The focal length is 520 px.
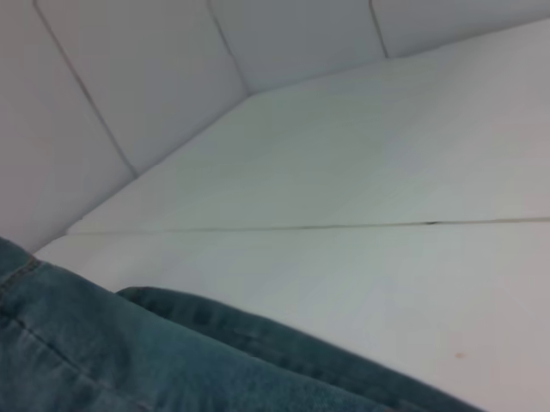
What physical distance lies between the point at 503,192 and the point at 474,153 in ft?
0.308

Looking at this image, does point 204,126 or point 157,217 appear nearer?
point 157,217

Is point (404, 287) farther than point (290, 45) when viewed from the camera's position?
No

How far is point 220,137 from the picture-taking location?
3.297 feet

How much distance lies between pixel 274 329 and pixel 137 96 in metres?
0.693

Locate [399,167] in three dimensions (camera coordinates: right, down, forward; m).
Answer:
(0.129, -0.043, 0.565)

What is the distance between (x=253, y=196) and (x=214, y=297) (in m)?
0.209

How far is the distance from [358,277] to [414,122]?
0.314 m

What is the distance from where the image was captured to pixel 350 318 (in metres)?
0.377

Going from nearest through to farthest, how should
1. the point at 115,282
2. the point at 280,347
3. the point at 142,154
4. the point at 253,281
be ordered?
the point at 280,347, the point at 253,281, the point at 115,282, the point at 142,154

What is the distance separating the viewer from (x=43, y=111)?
836mm

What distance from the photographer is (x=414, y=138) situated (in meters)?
0.619

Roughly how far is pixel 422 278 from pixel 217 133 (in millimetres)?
726

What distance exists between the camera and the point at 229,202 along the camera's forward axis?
0.689 m

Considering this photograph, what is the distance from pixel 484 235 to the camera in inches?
15.73

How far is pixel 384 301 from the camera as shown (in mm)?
378

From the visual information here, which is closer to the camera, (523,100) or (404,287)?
(404,287)

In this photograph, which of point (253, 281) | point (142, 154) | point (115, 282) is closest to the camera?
point (253, 281)

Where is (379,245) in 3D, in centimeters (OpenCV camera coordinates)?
(8.5, 3.3, 44.7)

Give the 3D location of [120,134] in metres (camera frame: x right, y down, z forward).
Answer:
(-0.288, -0.132, 0.942)

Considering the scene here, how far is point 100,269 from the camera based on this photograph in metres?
0.677

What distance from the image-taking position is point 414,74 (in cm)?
83.9

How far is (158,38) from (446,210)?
73.4cm
